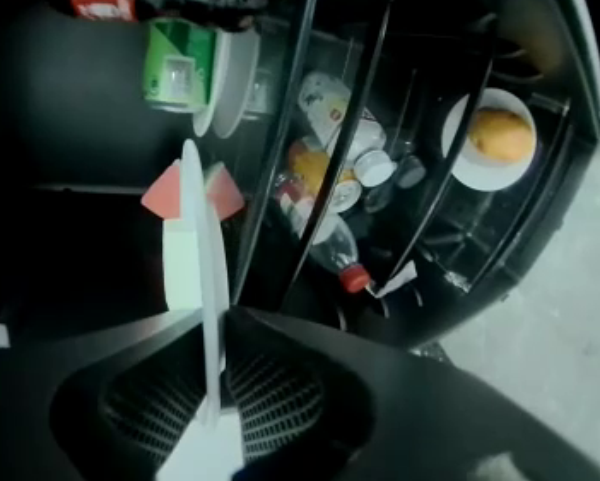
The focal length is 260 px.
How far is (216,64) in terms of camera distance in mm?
181

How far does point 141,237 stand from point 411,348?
1.151 ft

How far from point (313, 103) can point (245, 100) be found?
0.369 feet

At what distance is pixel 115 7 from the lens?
6.7cm

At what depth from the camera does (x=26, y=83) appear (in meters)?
0.161

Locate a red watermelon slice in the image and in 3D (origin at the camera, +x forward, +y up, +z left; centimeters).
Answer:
[224, 194], at (30.3, 5.6, 9.1)

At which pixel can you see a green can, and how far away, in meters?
(175,65), 0.162 meters

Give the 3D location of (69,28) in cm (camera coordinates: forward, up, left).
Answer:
(15.3, 24.2, 25.4)

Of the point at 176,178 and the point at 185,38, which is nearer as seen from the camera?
the point at 185,38

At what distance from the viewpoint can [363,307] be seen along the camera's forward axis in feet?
1.083

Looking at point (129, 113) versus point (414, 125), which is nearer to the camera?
point (129, 113)

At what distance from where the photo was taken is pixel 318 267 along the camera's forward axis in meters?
0.354

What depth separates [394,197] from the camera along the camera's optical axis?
334mm

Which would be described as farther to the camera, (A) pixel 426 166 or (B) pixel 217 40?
(A) pixel 426 166

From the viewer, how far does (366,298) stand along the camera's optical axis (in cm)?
34.0

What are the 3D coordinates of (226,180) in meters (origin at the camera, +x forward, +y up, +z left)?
(0.297, 0.072, 0.087)

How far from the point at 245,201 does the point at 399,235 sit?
197 mm

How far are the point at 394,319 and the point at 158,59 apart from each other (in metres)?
0.382

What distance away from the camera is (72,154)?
0.248 meters

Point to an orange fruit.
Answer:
[496,134]
